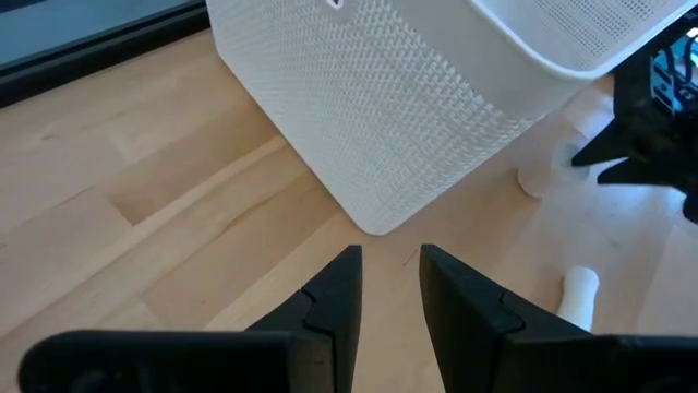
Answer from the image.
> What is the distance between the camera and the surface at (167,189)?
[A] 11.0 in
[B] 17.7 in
A
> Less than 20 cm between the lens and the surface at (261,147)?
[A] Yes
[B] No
B
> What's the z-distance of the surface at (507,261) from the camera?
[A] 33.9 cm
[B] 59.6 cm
A
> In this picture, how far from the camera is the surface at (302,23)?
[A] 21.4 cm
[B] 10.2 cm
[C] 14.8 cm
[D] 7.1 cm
A
